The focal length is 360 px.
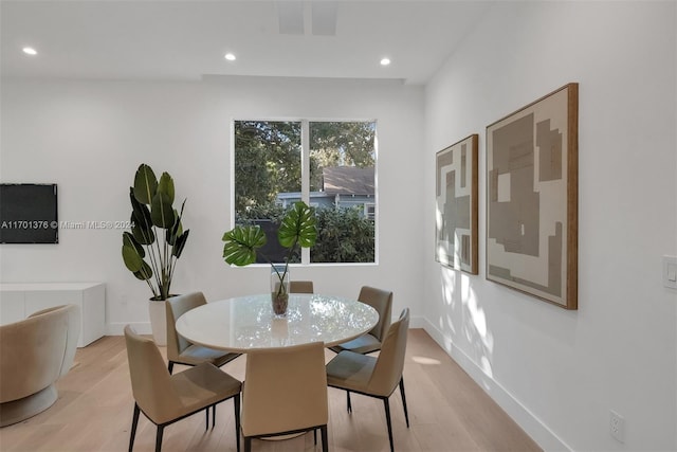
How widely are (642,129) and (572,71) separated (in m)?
0.57

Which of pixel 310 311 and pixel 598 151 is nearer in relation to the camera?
pixel 598 151

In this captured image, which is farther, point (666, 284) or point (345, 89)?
point (345, 89)

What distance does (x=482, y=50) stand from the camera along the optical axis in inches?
110

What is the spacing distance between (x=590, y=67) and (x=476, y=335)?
2.06 meters

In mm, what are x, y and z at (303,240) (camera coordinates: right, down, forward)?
(-236, 99, 2373)

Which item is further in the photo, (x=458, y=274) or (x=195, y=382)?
(x=458, y=274)

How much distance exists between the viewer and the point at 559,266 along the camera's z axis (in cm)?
188

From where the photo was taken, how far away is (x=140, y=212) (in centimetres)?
371

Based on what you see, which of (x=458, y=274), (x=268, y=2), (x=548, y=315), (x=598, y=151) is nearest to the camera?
(x=598, y=151)

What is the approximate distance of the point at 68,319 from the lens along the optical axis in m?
2.51

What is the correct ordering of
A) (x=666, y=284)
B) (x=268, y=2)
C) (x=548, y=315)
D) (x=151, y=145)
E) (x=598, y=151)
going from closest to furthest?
(x=666, y=284)
(x=598, y=151)
(x=548, y=315)
(x=268, y=2)
(x=151, y=145)

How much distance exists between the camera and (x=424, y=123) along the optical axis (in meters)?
4.29

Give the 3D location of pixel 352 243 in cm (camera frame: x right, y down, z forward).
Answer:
(18, 23, 446)

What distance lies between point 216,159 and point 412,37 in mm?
2489

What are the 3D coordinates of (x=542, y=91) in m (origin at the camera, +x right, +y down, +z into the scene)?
(1.19, -0.79, 2.08)

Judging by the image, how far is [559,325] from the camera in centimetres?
195

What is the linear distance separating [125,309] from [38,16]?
2944mm

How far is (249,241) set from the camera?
2.29 m

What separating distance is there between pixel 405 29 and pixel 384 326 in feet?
7.94

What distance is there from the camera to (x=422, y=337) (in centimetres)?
404

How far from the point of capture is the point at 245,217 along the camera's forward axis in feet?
14.3

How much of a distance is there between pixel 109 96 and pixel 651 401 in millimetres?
5196
